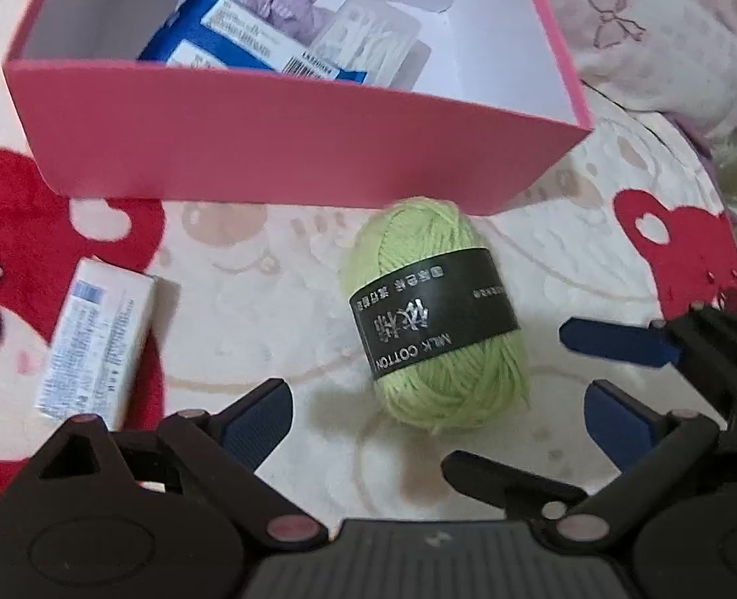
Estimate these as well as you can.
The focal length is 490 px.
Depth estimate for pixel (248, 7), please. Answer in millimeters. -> 272 millimeters.
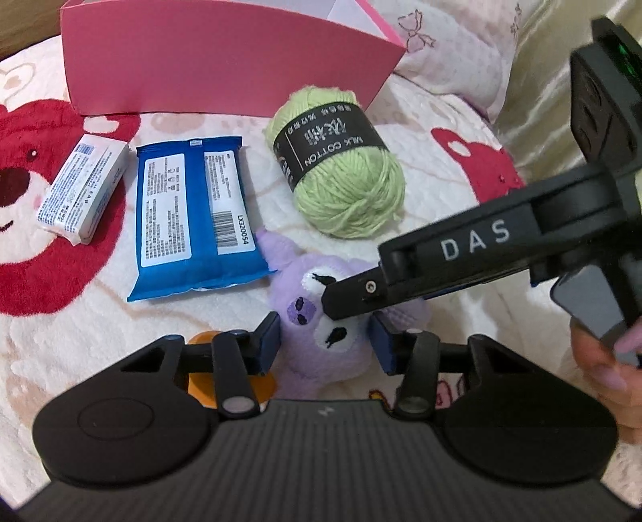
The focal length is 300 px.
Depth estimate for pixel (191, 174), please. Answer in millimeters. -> 182 millimeters.
